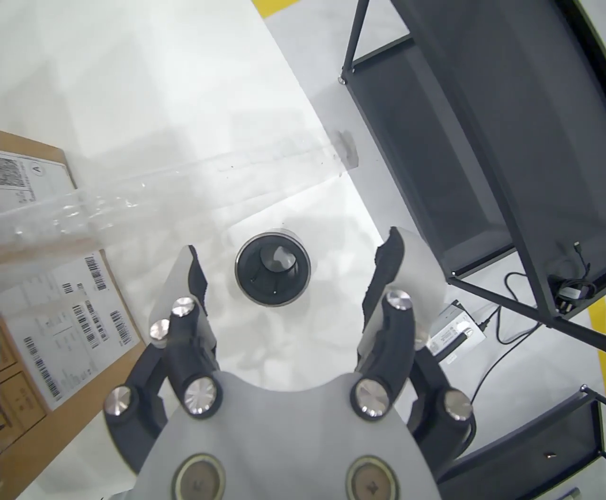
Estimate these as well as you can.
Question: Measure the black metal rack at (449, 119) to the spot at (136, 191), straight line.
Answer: About 92.3 cm

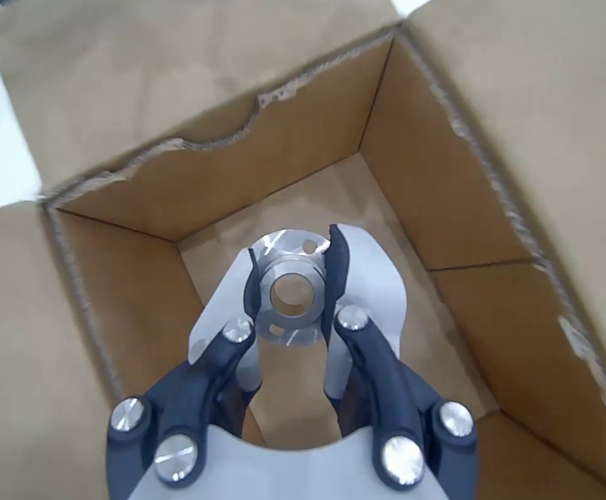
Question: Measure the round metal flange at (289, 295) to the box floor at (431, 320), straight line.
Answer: About 21.3 cm

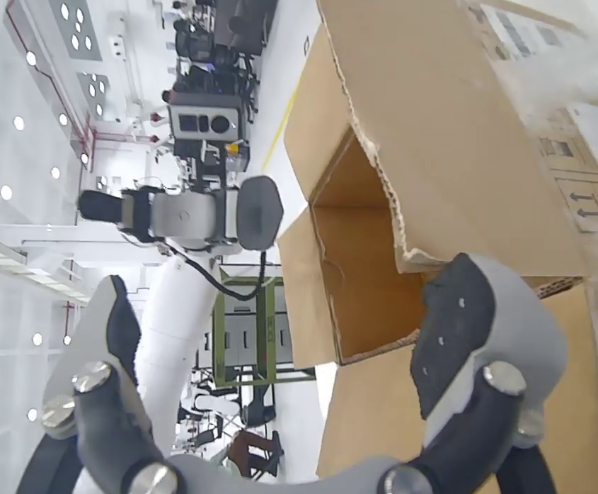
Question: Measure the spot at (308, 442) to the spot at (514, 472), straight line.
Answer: About 298.8 cm

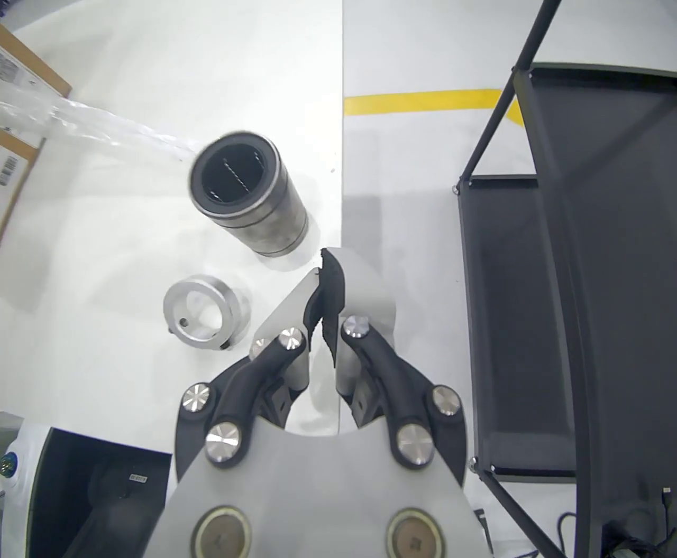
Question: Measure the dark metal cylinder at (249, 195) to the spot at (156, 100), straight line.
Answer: About 22.9 cm

